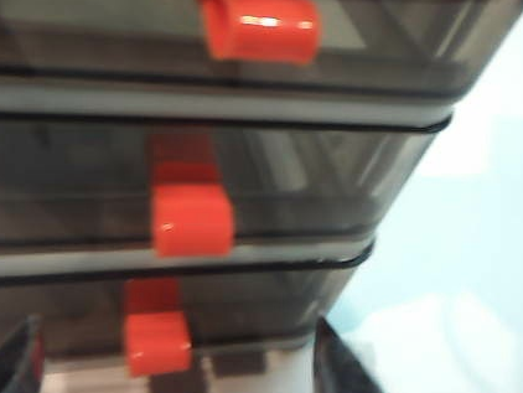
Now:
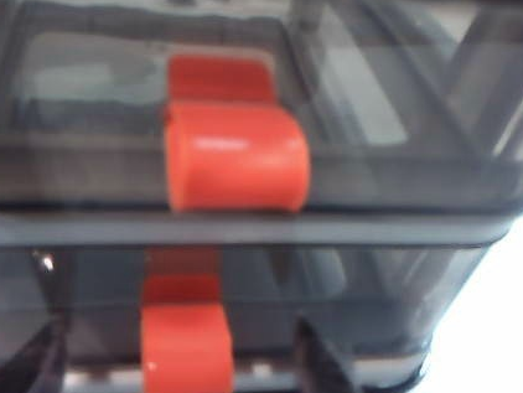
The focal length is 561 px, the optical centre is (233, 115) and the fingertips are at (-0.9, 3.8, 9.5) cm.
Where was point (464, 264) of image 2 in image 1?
[415, 150]
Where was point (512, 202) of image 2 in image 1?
[453, 91]
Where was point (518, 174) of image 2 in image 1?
[456, 70]
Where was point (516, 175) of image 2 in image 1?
[454, 71]
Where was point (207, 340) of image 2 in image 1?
[212, 205]
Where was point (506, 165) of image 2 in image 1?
[446, 64]
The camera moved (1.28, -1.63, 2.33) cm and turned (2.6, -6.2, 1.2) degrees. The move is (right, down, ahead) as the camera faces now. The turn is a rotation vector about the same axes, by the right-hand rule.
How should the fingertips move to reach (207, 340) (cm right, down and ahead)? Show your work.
Same point in image 1: (212, 205)
Lens distortion: small
With the camera's turn undone = (212, 205) rotated by (-2.6, 6.2, -1.2) degrees = (275, 231)
Shift in y = 231 − 340 = -109 px
Pixels from centre = 231 − 115 = 116 px
Depth = (focal length × move down − pixels from centre × move ahead) ÷ shift = (561 × (-1.63) − 116 × 2.33) ÷ (-109) = (-914.43 − 270.28) ÷ (-109) = -1184.71 ÷ (-109) = 10.9 cm
Right of the camera = (x − centre x) × depth ÷ focal length = (207 − 233) × 10.9 ÷ 561 = -0.5 cm
Down from the camera = (y − centre y) × depth ÷ focal length = (340 − 115) × 10.9 ÷ 561 = 4.4 cm
Offset = (right, down, depth) − fingertips = (-0.5, 4.4, 10.9) − (-0.9, 3.8, 9.5) = (0.4, 0.6, 1.4) cm
Would closing now pinch that exact spot? maybe
